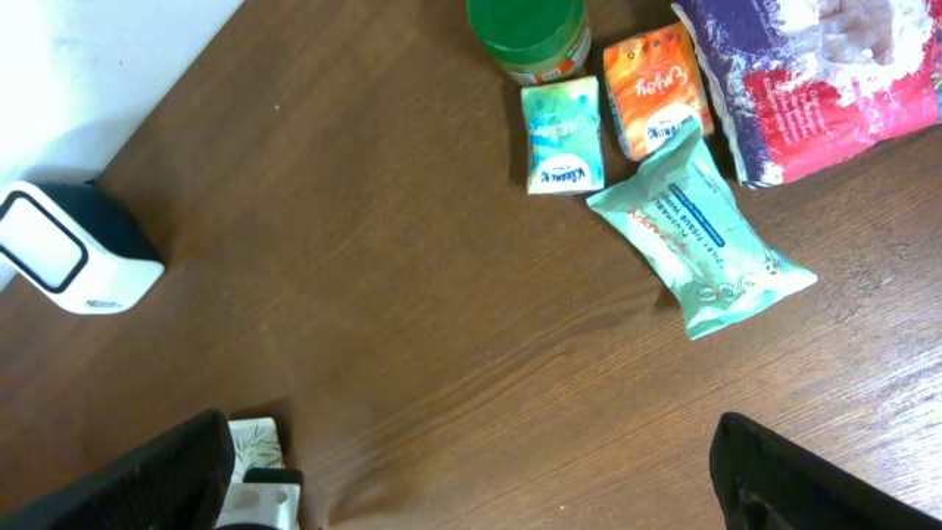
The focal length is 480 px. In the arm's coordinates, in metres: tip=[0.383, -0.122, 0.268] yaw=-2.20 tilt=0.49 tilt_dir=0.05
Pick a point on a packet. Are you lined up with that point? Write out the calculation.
Packet: pixel (727, 277)
Spot straight below the gripper: (587, 292)
Error right in the image ≈ 0.087 m
Error up in the image ≈ 0.016 m
Image right, in the arm's axes = (cos(yaw), sin(yaw)) = (cos(-2.20), sin(-2.20)) = (-0.589, -0.808)
Image up, in the arm's axes = (-sin(yaw), cos(yaw)) = (0.808, -0.589)
Move = error right × image right + error up × image up = 0.087 × (-0.589, -0.808) + 0.016 × (0.808, -0.589) = (-0.038, -0.080) m
Goal = tip + move = (0.383, -0.122) + (-0.038, -0.080) = (0.345, -0.202) m
Distance to move = √((-0.038)² + (-0.080)²) = 0.089 m
Lined up (within 0.02 m)? 0.089 ≥ 0.02, so no
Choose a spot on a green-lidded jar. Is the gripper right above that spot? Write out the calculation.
Green-lidded jar: pixel (535, 34)
Spot straight below the gripper: (587, 292)
Error right in the image ≈ -0.023 m
Error up in the image ≈ 0.155 m
Image right, in the arm's axes = (cos(yaw), sin(yaw)) = (cos(-2.20), sin(-2.20)) = (-0.589, -0.808)
Image up, in the arm's axes = (-sin(yaw), cos(yaw)) = (0.808, -0.589)
Move = error right × image right + error up × image up = -0.023 × (-0.589, -0.808) + 0.155 × (0.808, -0.589) = (0.139, -0.073) m
Goal = tip + move = (0.383, -0.122) + (0.139, -0.073) = (0.522, -0.195) m
Distance to move = √(0.139² + (-0.073)²) = 0.157 m
Lined up (within 0.02 m)? 0.157 ≥ 0.02, so no
